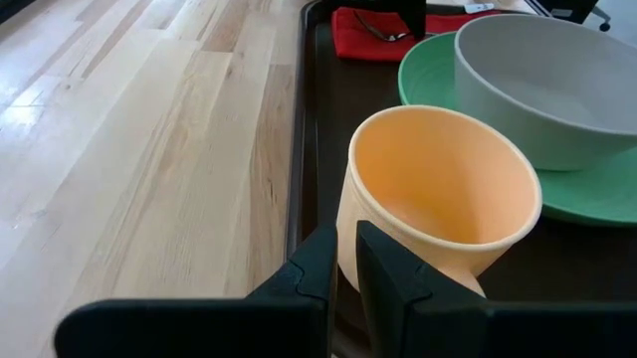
The distance between the lens and point (329, 162) is 27 centimeters.
The distance between the lens and the orange cup at (438, 189) is 19 centimeters.
The distance between the lens and point (518, 75) is 32 centimeters.
The distance between the lens and point (51, 86) is 31 centimeters.
